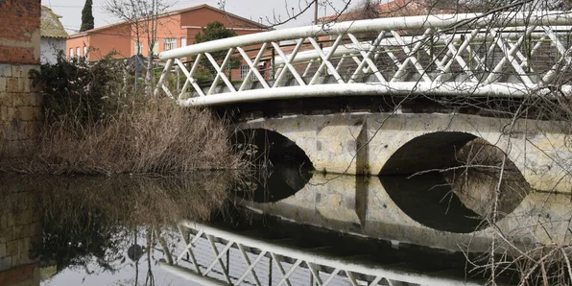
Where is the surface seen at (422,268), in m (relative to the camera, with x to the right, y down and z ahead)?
(1.50, 1.38, 9.60)

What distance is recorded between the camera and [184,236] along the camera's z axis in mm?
11131

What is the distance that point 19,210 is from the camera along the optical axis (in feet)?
40.5

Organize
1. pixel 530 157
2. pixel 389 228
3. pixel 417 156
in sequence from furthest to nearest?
pixel 417 156
pixel 530 157
pixel 389 228

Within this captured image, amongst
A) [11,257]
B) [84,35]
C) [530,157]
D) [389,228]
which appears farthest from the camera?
[84,35]

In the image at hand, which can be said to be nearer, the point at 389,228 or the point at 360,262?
the point at 360,262

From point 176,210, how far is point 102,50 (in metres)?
42.0

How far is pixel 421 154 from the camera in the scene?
61.4 feet

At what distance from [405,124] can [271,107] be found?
3477 mm

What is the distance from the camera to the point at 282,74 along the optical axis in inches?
683

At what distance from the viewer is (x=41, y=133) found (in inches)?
680

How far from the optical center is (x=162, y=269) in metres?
9.19

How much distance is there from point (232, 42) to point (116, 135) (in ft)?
10.2

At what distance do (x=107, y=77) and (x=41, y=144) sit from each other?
2.18 m

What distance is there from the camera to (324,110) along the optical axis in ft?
59.4

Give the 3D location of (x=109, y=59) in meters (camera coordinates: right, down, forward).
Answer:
(-3.79, -1.81, 18.79)

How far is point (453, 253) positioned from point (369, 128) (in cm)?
732

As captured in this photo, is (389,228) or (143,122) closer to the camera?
(389,228)

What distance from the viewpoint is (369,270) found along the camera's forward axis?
31.1ft

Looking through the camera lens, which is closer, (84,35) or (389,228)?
(389,228)

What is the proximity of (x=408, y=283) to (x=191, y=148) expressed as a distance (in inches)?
383

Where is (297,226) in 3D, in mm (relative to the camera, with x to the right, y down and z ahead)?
(170, 1188, 12375)

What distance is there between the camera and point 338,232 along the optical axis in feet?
39.6
